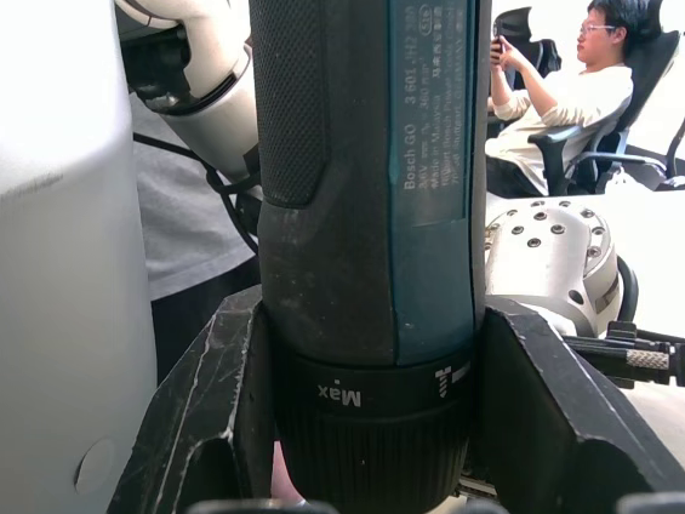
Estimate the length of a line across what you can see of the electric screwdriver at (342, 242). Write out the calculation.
Actual span: about 3.4 cm
Edge pixels: (260, 242), (481, 242)
Span in pixels = 481 - 260 = 221 px
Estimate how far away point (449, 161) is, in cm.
6.6
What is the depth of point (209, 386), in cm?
6.3
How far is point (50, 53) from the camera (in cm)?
12.2
